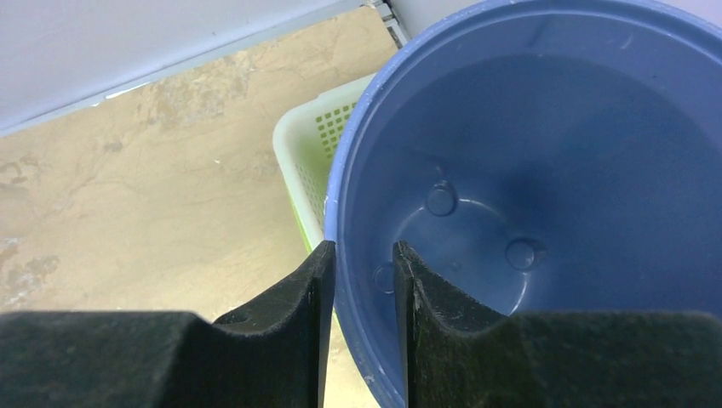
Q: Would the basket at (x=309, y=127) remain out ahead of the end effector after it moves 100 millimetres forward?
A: Yes
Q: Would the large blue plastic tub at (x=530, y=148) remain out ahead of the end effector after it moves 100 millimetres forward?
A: No
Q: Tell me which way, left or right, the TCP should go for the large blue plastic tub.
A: Right
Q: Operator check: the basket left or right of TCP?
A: Left
